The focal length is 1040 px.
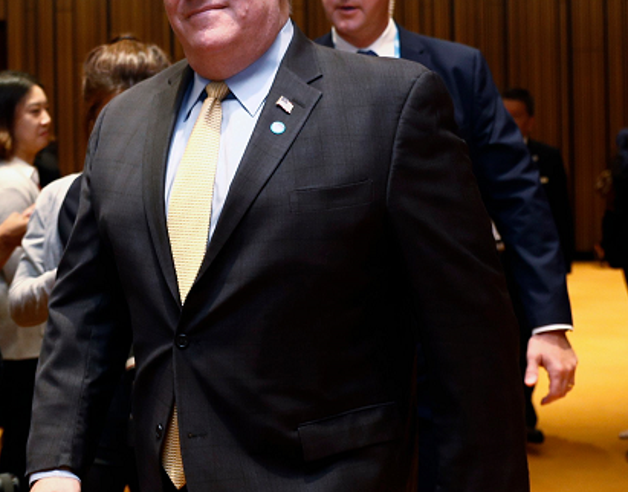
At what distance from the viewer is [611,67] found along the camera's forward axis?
1445cm

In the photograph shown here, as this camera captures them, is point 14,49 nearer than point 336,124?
No

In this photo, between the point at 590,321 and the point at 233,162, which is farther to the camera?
the point at 590,321

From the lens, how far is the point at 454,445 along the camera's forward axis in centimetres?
157

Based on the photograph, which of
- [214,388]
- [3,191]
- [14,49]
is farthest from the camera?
[14,49]

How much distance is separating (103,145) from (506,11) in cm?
1353

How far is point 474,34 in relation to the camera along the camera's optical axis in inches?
577

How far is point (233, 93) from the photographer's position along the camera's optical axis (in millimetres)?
1680

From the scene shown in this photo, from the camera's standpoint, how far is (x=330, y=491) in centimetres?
152

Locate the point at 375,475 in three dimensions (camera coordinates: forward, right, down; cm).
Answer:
(156, 9, 34)

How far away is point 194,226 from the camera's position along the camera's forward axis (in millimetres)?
1598

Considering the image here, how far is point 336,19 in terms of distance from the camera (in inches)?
108

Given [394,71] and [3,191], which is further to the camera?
[3,191]

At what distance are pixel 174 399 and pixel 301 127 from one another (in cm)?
46

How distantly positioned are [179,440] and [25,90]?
8.27 ft

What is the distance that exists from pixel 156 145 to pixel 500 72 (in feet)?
44.3

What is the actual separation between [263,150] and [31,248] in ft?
5.01

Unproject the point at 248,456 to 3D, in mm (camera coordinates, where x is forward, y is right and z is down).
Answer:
(1540, -97, 311)

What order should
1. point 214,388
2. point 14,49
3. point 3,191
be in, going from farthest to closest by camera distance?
point 14,49
point 3,191
point 214,388

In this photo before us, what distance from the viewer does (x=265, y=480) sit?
5.02ft

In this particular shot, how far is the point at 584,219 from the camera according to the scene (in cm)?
1457

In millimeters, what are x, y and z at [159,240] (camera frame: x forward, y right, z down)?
(1591, -237, -8)

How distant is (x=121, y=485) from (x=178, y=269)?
112 centimetres
